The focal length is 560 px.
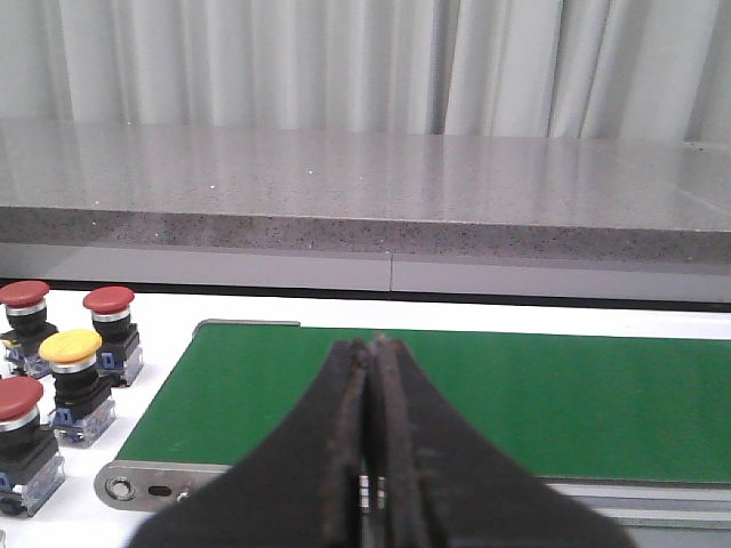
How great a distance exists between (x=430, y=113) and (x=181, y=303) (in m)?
0.610

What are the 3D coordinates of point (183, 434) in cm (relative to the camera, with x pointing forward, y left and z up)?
(30.9, 10.1, -10.2)

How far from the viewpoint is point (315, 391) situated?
0.096m

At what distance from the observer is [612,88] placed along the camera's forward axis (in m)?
1.002

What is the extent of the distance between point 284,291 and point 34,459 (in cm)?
32.9

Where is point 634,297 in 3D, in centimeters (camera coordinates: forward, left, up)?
(62.8, -29.8, -5.4)

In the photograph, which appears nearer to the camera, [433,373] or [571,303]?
[433,373]

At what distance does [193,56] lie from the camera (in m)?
1.030

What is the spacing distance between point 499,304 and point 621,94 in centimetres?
58.3

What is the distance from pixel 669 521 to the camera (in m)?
0.286

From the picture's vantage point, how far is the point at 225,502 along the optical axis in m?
0.061

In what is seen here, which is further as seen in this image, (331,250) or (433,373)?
(331,250)

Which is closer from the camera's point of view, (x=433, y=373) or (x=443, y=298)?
(x=433, y=373)

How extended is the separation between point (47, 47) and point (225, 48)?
0.334 metres

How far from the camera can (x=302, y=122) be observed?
3.474 feet

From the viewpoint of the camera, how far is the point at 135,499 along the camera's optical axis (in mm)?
284

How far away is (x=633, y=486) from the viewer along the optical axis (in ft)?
0.919

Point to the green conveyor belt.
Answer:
(514, 388)
